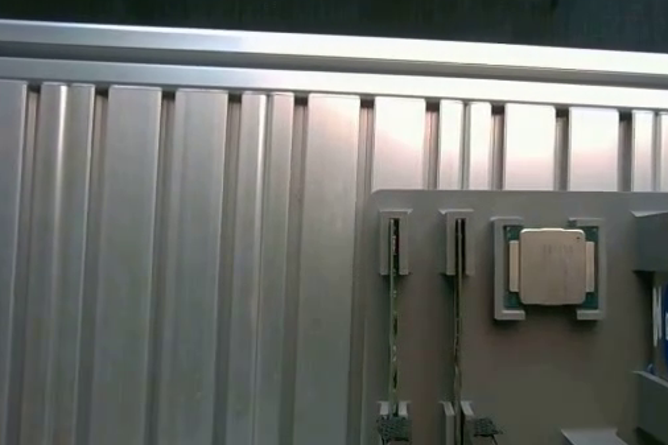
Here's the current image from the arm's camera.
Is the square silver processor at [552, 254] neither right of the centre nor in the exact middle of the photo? no
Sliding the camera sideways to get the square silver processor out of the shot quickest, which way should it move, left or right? left
